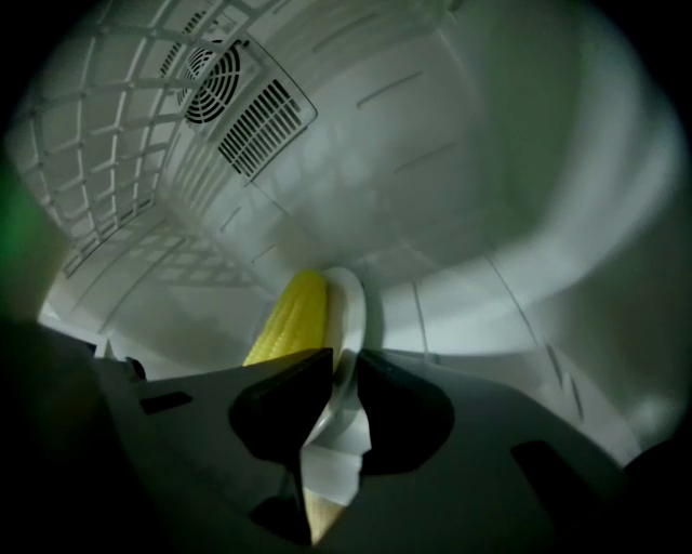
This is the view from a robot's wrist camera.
Input: which is deeper the spot at 283,363 or the spot at 373,168
Output: The spot at 373,168
Input: How far is the spot at 373,168 from the spot at 311,260?
Output: 12 cm
Input: Compute the norm of the vector from the spot at 497,254 to the spot at 388,131.
Output: 13 cm
